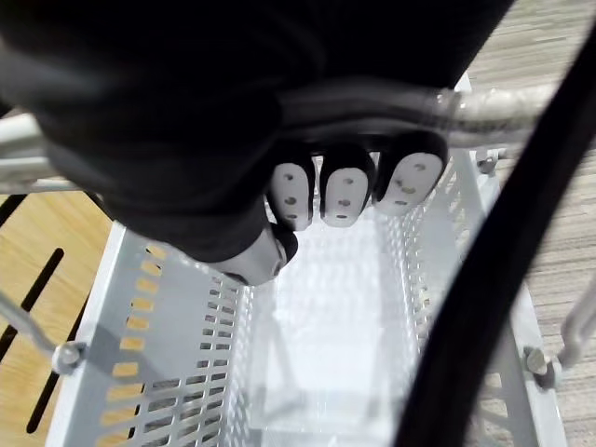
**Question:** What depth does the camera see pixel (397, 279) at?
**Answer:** around 34.8cm

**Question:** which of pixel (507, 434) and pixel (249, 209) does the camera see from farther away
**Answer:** pixel (507, 434)

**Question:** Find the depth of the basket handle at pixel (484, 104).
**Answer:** around 6.9cm

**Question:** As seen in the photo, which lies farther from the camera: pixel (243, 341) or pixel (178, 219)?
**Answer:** pixel (243, 341)

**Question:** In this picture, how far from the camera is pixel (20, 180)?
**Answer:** around 8.5cm

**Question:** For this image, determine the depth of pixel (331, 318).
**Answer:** around 35.0cm

